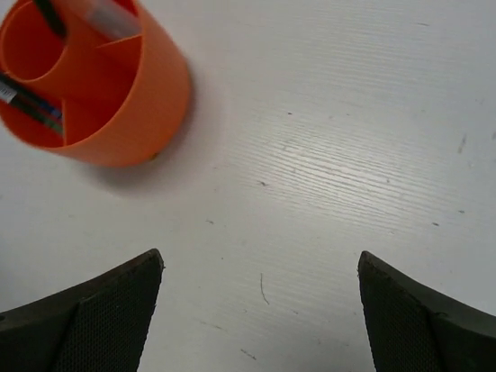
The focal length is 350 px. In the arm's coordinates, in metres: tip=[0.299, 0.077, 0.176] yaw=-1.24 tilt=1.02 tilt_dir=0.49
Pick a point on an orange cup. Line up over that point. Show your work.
Orange cup: pixel (110, 131)
Going straight down, the gripper lands at: (313, 259)
Gap right in the image ≈ -0.136 m
Gap up in the image ≈ 0.093 m
Image right, in the arm's axes = (cos(yaw), sin(yaw)) = (cos(-1.24), sin(-1.24)) = (0.325, -0.946)
Image up, in the arm's axes = (-sin(yaw), cos(yaw)) = (0.946, 0.325)
Move = gap right × image right + gap up × image up = -0.136 × (0.325, -0.946) + 0.093 × (0.946, 0.325) = (0.044, 0.159) m
Target = tip + move = (0.299, 0.077) + (0.044, 0.159) = (0.343, 0.236) m
Length of the move = √(0.044² + 0.159²) = 0.165 m
Lined up to begin with (within 0.02 m)? 0.165 ≥ 0.02, so no
